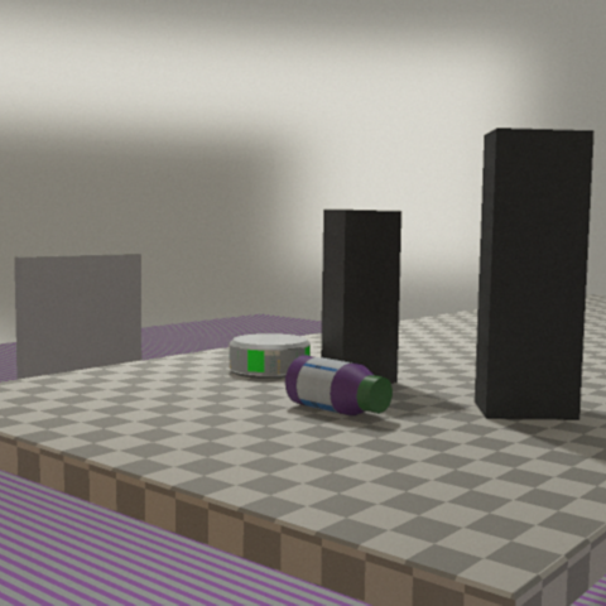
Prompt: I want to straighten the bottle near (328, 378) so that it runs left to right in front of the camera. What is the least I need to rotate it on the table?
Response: approx. 46°

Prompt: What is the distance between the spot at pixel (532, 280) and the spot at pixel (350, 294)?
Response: approx. 19 centimeters

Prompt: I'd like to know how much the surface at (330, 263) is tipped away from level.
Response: approx. 90°

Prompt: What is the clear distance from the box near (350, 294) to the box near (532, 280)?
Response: approx. 11 centimeters

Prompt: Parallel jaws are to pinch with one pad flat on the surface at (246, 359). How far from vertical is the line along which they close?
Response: approx. 90°

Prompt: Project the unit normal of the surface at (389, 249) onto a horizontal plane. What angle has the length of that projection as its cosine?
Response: approx. 0°

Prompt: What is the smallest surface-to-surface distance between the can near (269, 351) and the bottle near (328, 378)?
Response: approx. 10 centimeters

